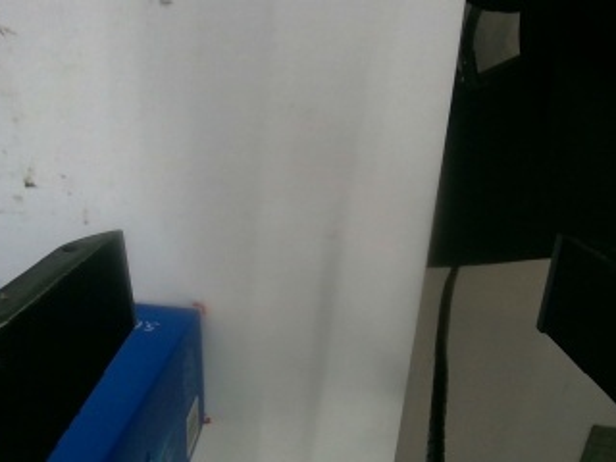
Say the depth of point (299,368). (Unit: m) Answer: 0.294
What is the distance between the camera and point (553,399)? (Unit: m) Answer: 1.031
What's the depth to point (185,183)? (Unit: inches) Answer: 10.2
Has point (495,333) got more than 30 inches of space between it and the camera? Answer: yep
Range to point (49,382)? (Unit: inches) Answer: 2.7
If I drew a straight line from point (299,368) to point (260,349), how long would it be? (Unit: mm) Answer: 30
